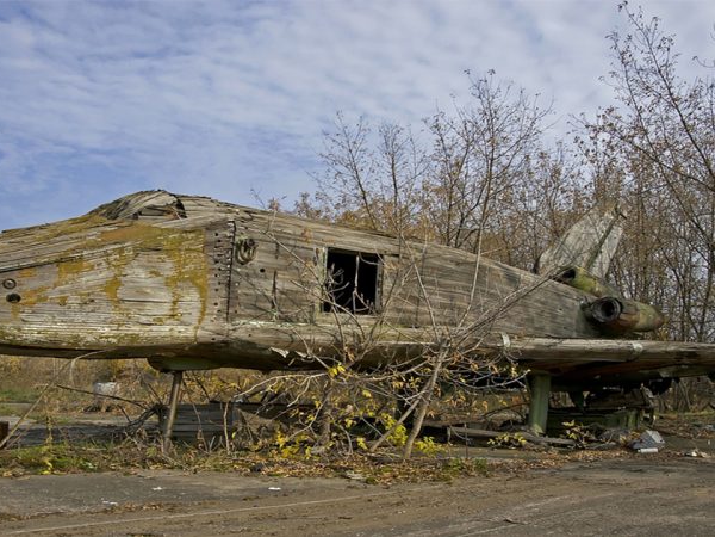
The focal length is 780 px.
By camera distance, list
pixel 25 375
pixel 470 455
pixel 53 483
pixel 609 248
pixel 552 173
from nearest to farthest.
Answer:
pixel 53 483
pixel 470 455
pixel 609 248
pixel 552 173
pixel 25 375

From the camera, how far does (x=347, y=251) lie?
10.8m

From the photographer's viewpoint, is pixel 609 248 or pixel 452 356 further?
pixel 609 248

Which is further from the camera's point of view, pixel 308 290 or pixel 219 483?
pixel 308 290

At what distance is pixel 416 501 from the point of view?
696 cm

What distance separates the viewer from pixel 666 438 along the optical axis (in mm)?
14639

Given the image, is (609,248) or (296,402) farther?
(609,248)

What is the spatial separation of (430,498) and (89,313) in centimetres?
406

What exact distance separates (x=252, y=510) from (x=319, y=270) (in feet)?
14.4

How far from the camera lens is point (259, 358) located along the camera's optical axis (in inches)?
388

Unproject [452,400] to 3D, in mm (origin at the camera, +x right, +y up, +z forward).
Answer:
(1355, -1890, 11253)

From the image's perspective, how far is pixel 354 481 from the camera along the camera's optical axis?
8.13 m

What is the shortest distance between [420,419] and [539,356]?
3.19 metres

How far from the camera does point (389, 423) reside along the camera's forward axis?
9.89 meters

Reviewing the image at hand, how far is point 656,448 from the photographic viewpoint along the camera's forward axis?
12057 millimetres

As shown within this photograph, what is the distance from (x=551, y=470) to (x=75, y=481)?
5.47 m

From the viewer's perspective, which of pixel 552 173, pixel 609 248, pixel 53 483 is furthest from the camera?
pixel 552 173

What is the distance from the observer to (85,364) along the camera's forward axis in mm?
29785

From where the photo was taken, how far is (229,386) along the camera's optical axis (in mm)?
10771

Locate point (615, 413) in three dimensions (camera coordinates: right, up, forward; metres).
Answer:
(4.72, -2.66, 14.54)

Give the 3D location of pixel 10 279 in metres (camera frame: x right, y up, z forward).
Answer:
(-3.59, -0.12, 7.87)

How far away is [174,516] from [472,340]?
5.52 metres

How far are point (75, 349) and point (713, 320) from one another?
21.8 meters
